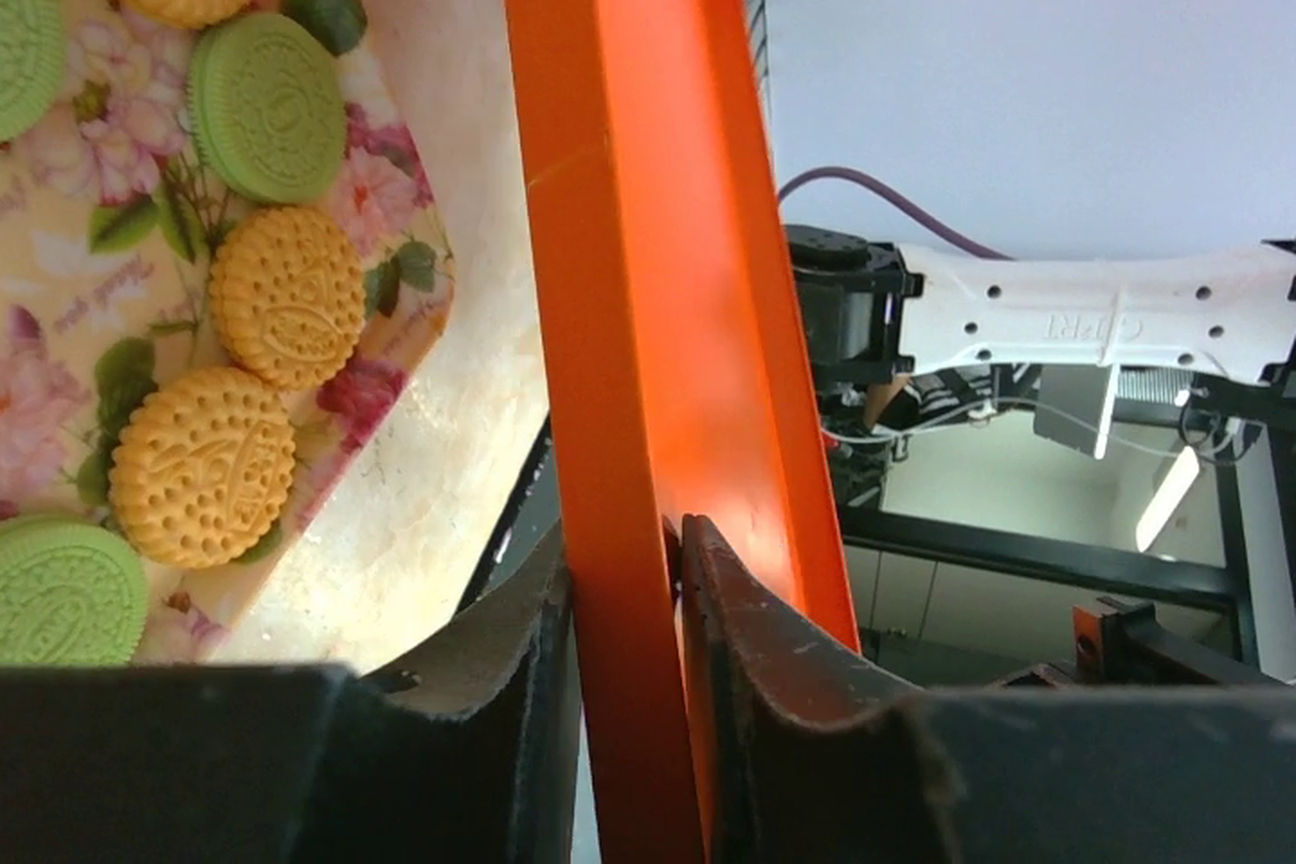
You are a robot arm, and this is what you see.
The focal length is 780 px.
The camera depth at the green cookie @ (269,107) is 0.186 meters.
Between the tray and the orange cookie @ (204,445), the one that comes first in depth is the tray.
The width across the orange cookie @ (204,445) works out to 0.047 meters.
